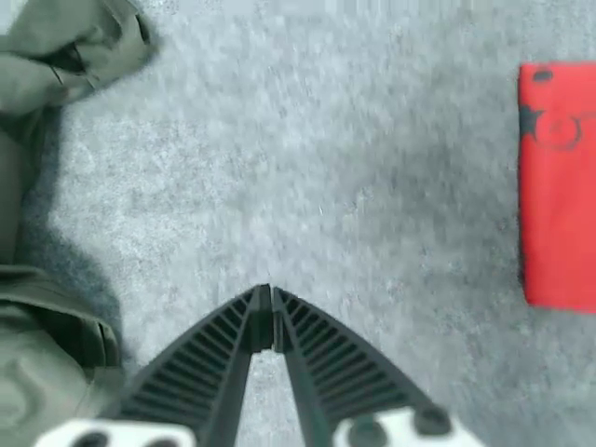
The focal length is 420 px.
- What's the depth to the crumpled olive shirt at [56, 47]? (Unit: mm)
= 225
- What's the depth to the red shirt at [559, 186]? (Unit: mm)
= 212
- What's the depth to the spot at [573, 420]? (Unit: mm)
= 247
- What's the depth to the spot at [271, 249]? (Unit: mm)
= 239
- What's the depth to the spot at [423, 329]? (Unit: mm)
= 239
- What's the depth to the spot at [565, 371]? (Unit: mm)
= 244
